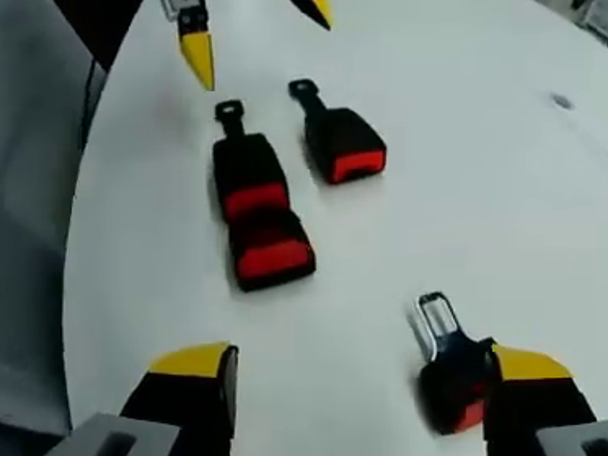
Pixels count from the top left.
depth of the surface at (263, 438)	7 inches.
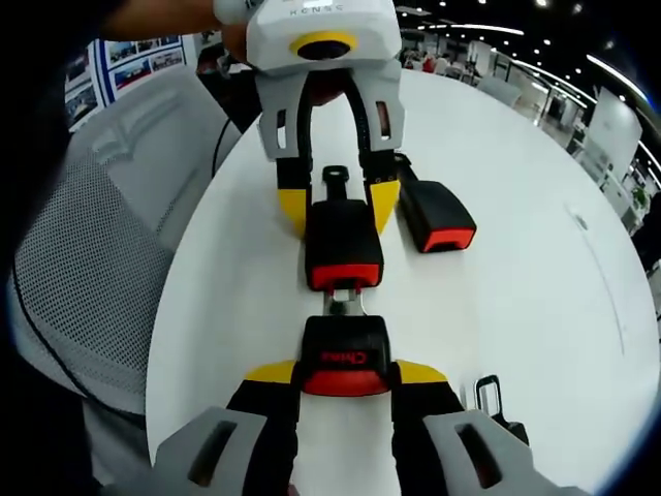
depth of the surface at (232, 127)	13 inches.
